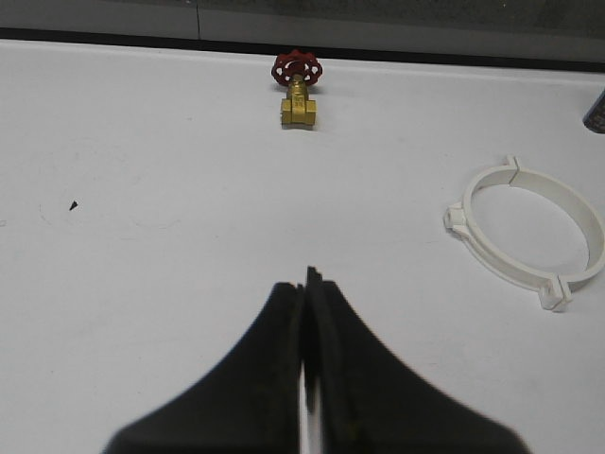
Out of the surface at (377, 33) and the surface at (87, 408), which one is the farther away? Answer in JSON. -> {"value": "surface at (377, 33)"}
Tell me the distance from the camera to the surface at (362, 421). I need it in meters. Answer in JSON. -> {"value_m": 0.062}
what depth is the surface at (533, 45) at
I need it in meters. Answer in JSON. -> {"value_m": 0.551}
